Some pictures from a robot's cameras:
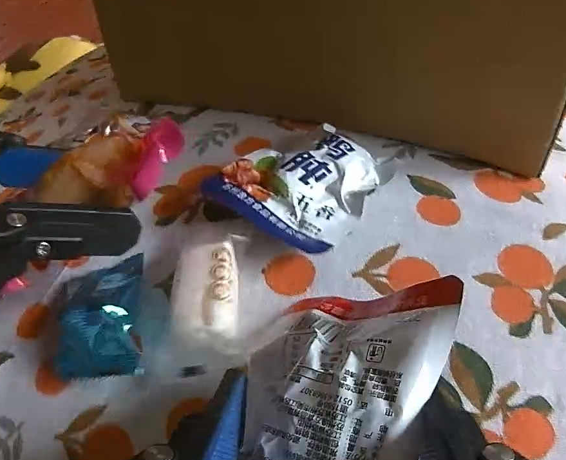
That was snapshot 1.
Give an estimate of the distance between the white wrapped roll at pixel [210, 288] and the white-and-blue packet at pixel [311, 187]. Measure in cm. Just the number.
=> 6.2
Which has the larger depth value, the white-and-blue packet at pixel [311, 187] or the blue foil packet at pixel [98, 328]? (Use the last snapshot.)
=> white-and-blue packet
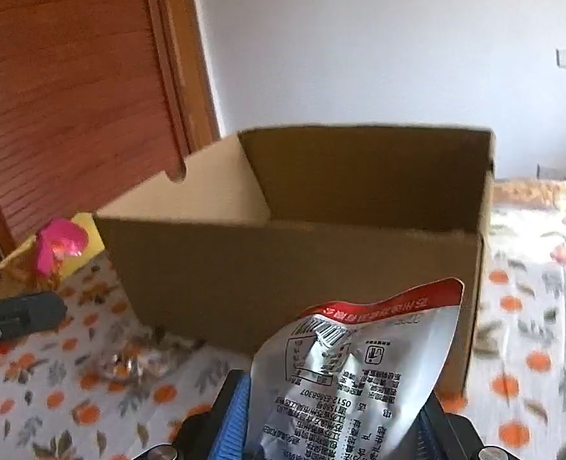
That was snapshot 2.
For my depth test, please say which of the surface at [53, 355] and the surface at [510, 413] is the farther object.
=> surface at [53, 355]
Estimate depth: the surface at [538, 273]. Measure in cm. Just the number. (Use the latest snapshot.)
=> 32.0
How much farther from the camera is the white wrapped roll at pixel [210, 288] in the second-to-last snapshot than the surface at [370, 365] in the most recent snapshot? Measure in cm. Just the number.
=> 4.2
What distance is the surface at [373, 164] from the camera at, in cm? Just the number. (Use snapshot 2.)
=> 41.8
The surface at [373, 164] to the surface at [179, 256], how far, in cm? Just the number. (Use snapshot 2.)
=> 23.9
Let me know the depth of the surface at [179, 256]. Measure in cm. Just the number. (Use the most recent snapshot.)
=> 27.6
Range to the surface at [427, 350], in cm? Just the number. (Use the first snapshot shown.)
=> 9.0
